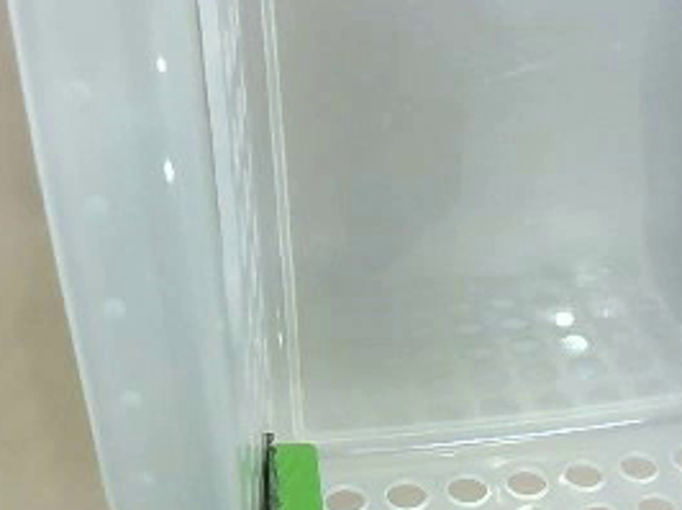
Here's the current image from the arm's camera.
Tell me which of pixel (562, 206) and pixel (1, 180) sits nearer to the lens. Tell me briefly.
Closer: pixel (1, 180)
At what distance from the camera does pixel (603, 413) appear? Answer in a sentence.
That's 21.5 cm.
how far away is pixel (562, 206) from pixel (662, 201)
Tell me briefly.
Looks like 2.4 cm.
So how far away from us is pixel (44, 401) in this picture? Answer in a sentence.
I'd estimate 18.8 cm.
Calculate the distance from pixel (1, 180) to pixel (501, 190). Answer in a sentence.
They're about 10.2 cm apart.
